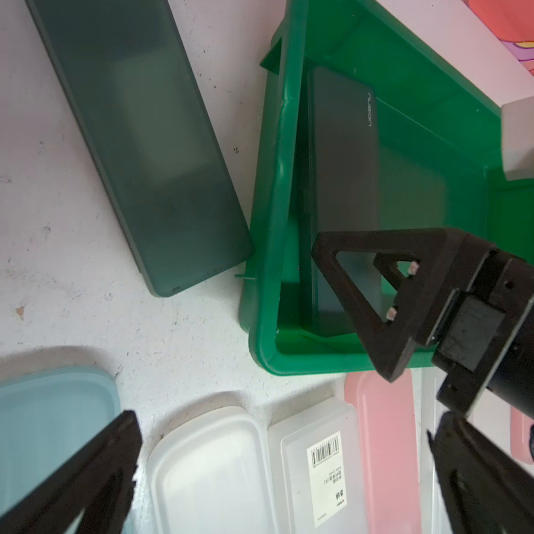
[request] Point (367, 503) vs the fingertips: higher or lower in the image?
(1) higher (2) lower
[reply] (2)
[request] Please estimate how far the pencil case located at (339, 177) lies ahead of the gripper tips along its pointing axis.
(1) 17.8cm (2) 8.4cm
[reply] (1)
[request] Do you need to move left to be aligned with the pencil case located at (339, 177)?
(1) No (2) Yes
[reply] (1)
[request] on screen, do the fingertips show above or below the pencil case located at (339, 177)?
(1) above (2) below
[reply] (2)
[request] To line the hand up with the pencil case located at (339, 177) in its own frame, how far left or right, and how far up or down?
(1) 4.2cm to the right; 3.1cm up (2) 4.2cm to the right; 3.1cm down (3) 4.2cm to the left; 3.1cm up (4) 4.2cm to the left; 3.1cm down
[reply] (1)
